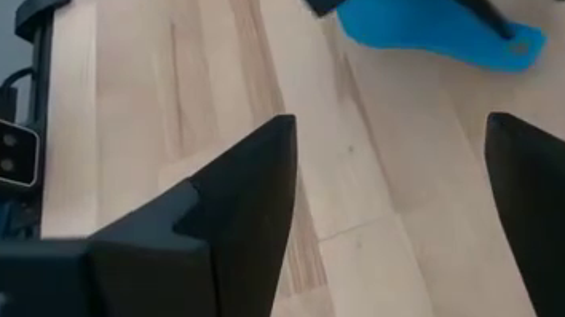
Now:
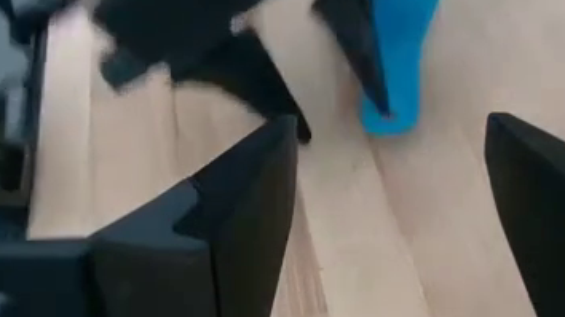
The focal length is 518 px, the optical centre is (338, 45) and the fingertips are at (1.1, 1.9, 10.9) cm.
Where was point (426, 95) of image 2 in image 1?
[420, 78]
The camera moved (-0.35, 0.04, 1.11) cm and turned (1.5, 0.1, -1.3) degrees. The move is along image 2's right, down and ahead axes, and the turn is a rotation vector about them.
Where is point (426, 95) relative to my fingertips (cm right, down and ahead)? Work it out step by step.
Match in image 1: (420, 78)
Lens distortion: small
Corrected for the turn = (420, 78) rotated by (-1.5, -0.1, 1.3) degrees = (418, 93)
Shift in x = 418 − 426 = -8 px, too small to triangulate
Estimated depth ≈ 28.6 cm
Right of the camera = (x − centre x) × depth ÷ focal length = (426 − 338) × 28.6 ÷ 518 = 4.9 cm
Down from the camera = (y − centre y) × depth ÷ focal length = (95 − 45) × 28.6 ÷ 518 = 2.8 cm
Offset = (right, down, depth) − fingertips = (4.9, 2.8, 28.6) − (1.1, 1.9, 10.9) = (3.8, 0.9, 17.7) cm
Between the fingers? no
